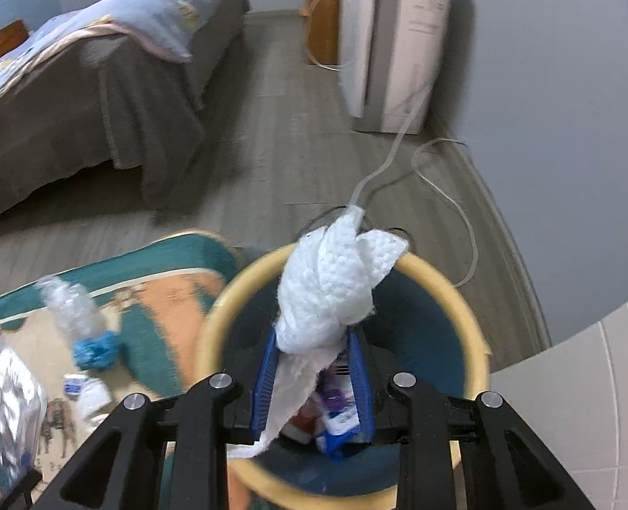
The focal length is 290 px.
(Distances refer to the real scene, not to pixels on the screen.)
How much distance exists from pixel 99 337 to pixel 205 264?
14.8cm

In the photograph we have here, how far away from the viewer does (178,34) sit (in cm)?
49.0

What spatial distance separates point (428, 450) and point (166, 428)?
0.220ft

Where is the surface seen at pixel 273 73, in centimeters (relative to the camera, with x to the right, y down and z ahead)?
(-18.6, -84.1, 113.3)

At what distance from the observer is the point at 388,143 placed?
81.4cm

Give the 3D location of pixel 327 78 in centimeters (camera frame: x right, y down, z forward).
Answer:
(6.1, -77.6, 109.1)

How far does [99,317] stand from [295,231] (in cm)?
44.1

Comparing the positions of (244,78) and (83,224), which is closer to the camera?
(83,224)

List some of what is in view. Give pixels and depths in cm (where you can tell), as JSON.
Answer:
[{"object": "soft paper tissue", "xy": [326, 288], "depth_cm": 10.0}, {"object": "crushed clear plastic bottle", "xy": [71, 310]}, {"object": "patterned rug", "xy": [167, 279], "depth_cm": 29.1}]

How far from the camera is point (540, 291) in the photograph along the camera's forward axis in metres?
0.441

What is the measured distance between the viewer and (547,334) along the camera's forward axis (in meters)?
0.409

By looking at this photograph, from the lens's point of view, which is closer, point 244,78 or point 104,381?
point 104,381

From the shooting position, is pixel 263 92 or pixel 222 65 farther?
pixel 222 65

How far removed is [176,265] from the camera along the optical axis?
0.300m

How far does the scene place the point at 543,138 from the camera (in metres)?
0.383

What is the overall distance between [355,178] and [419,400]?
70.3cm

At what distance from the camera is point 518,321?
0.489 metres

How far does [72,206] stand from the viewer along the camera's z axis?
689 mm
